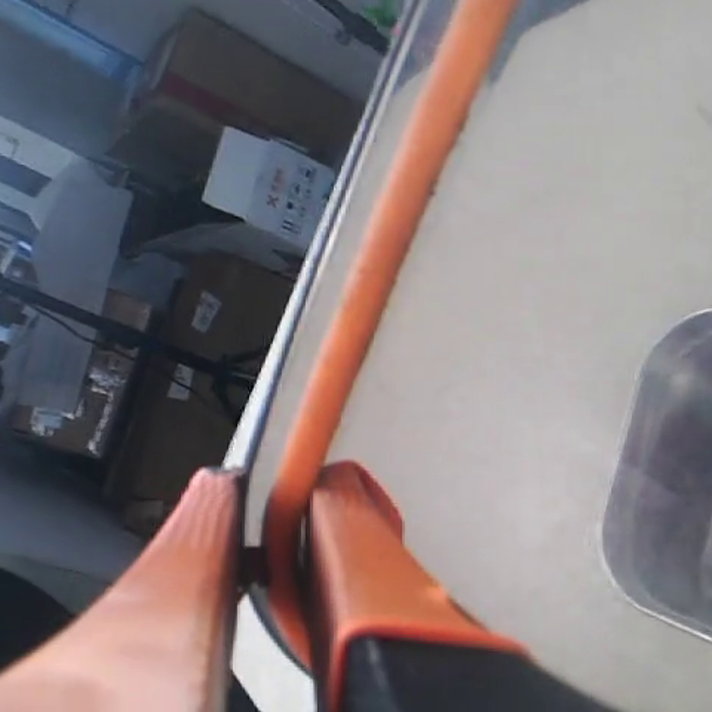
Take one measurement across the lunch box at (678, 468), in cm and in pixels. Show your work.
Physical size ≈ 14.0 cm
Edge pixels: (678, 324), (678, 626)
Size in pixels = 626 − 324 = 302 px
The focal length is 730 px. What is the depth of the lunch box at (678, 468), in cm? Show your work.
Distance from the camera = focal length × physical size / size in pixels = 730 × 14.0 / 302 = 33.8 cm
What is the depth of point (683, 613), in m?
0.33
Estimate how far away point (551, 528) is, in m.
0.47
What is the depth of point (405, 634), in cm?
7.2
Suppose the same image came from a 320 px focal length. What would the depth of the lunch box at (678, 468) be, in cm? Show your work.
Distance from the camera = focal length × physical size / size in pixels = 320 × 14.0 / 302 = 14.8 cm
